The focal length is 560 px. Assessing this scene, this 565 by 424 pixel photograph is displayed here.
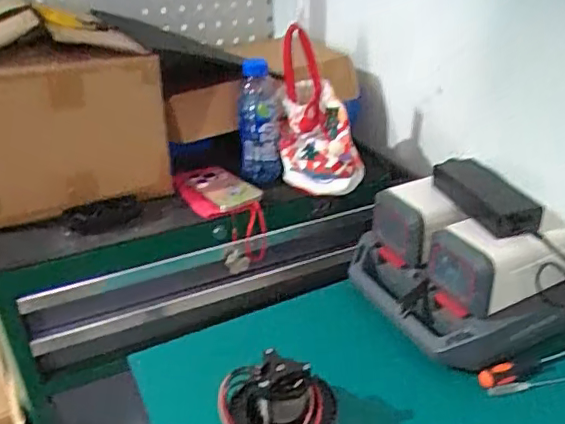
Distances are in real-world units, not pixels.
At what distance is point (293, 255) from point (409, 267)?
0.718 feet

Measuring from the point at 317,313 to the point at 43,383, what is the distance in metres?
0.421

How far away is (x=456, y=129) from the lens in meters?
1.006

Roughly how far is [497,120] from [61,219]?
75.9 centimetres

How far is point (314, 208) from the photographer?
0.944m

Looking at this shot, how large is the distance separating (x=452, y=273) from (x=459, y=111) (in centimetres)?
37.1

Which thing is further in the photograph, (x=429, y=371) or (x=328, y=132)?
(x=328, y=132)

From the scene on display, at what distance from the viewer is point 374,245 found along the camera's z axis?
87.2 cm

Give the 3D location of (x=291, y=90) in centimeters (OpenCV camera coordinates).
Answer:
(1.5, -20.5, 93.8)

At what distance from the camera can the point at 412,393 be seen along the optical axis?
0.709m

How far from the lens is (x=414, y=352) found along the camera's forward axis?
2.454 feet

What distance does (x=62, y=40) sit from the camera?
78.6cm

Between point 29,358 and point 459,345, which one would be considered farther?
point 29,358

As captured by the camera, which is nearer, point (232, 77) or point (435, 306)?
point (435, 306)

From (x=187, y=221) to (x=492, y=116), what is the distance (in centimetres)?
58.0

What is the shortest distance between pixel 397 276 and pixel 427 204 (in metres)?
0.124

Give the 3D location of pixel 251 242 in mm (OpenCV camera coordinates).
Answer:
(-49, 48, 883)

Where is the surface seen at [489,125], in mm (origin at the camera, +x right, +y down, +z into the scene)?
(381, -159, 1007)

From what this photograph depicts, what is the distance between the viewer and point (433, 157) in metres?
1.038

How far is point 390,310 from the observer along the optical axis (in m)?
0.806

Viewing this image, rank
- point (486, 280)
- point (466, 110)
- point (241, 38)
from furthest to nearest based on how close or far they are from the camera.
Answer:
1. point (241, 38)
2. point (466, 110)
3. point (486, 280)

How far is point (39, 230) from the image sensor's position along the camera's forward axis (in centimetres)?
82.6

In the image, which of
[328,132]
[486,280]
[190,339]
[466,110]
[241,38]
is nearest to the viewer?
[486,280]
